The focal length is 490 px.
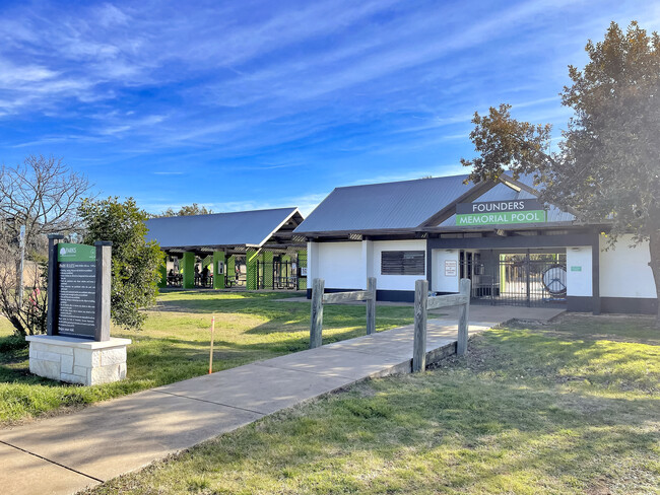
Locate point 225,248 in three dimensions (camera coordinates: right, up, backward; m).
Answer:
(-6.68, -0.03, -31.23)

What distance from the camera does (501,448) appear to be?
436 centimetres

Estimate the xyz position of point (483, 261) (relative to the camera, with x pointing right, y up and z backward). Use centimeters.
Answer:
(774, -69, -2447)

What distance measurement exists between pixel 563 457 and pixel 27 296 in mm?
9623

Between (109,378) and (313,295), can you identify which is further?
(313,295)

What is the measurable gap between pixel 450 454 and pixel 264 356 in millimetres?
4880

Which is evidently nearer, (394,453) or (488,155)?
(394,453)

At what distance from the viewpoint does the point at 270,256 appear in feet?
109

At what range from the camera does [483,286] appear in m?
24.2

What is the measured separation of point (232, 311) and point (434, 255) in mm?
9437

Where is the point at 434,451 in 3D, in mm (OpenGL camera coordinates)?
(912, -1793, -4262)

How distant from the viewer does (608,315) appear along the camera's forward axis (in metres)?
16.9

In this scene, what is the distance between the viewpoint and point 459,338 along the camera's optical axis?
9.35 metres

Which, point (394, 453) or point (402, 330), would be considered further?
point (402, 330)

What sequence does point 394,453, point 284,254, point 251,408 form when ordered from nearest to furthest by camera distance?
point 394,453, point 251,408, point 284,254

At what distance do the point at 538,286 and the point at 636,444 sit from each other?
1467 inches

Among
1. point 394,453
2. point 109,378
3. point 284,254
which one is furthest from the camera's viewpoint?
point 284,254

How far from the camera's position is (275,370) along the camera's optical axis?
23.6ft

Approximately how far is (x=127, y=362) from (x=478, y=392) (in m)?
5.42

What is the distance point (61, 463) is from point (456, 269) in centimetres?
1892

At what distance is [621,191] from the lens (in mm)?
11648

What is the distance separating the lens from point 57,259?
7297 mm

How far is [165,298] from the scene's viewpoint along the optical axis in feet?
76.6
